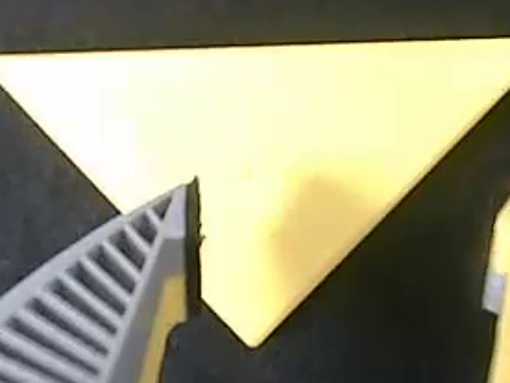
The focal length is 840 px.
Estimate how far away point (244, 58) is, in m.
0.145
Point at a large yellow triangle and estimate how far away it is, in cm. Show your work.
Pixel: (303, 141)
Opposite edges: (268, 46), (277, 325)
Span in pixels = √((277 - 268)² + (325 - 46)²) = 279 px
Physical span ≈ 4.7 cm
Distance from the camera = focal length · physical span / span in pixels = 840 · 4.7 / 279 = 14.2 cm
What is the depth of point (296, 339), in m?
0.141
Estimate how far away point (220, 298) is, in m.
0.141
